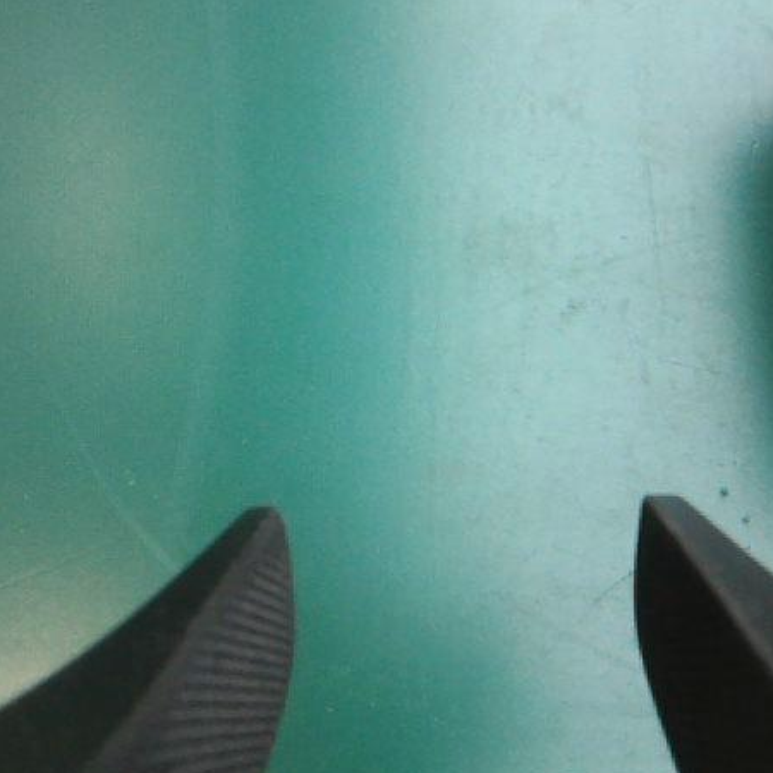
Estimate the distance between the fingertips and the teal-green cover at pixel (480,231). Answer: Approximately 20.1 cm
